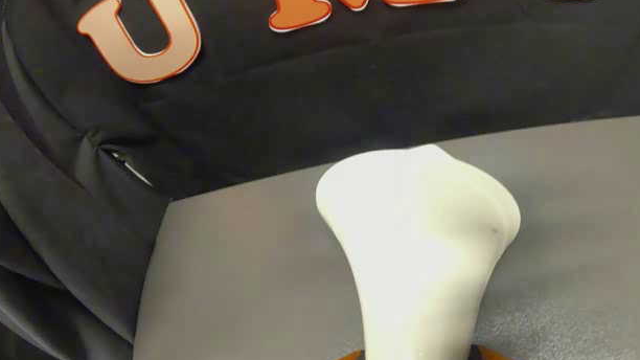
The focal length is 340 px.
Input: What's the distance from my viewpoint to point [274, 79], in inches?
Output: 28.0 in.
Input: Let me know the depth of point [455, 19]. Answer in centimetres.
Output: 57.0 cm.
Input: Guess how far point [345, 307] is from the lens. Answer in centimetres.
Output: 18.1 cm.
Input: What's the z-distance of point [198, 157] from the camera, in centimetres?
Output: 90.1 cm.
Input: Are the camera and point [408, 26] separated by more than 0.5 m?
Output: Yep.
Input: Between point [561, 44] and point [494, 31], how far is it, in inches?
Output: 6.7 in.
